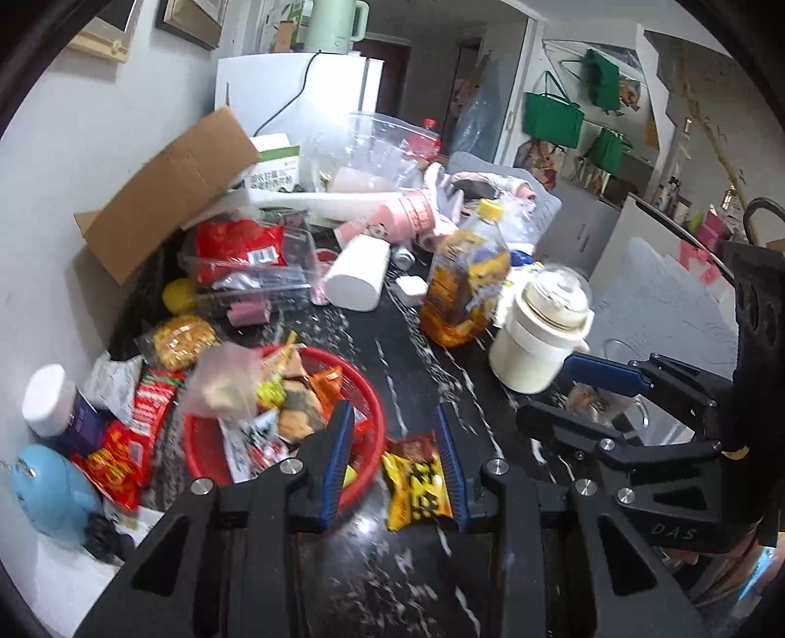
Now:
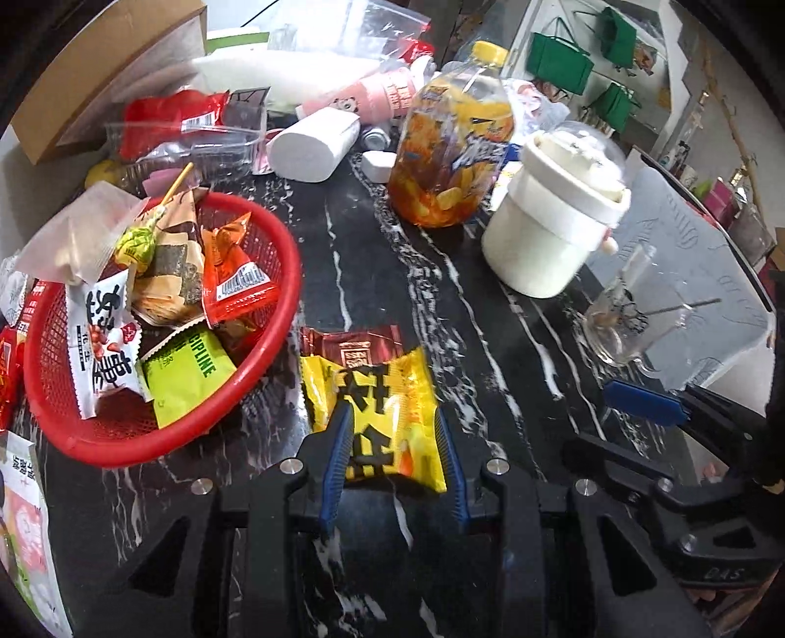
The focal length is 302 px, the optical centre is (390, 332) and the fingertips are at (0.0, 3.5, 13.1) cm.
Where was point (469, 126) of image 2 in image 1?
[476, 280]
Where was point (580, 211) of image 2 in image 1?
[551, 345]
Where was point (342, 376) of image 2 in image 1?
[409, 466]
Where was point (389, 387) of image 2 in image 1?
[435, 469]
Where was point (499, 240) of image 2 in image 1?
[499, 358]
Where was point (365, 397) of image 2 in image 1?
[422, 476]
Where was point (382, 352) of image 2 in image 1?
[428, 448]
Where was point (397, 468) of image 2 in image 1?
[441, 511]
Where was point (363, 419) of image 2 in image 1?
[422, 487]
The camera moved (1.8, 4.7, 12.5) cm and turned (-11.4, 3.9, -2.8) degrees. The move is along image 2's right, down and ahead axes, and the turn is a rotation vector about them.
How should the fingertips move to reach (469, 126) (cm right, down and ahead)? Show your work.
In image 1: (476, 280)
Lens distortion: too large to triangulate
Estimated depth ~ 19.6 cm
Right of the camera ~ 6.3 cm
Down from the camera ~ -16.6 cm
Offset = (right, down, depth) - fingertips = (6.3, -16.6, 19.6) - (0.0, 3.5, 13.1) = (6.3, -20.1, 6.5) cm
Between the fingers? no
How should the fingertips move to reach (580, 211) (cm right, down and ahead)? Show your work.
In image 1: (551, 345)
Lens distortion: too large to triangulate
Estimated depth ~ 16.6 cm
Right of the camera ~ 13.1 cm
Down from the camera ~ -8.3 cm
Offset = (right, down, depth) - fingertips = (13.1, -8.3, 16.6) - (0.0, 3.5, 13.1) = (13.1, -11.8, 3.5) cm
Between the fingers? no
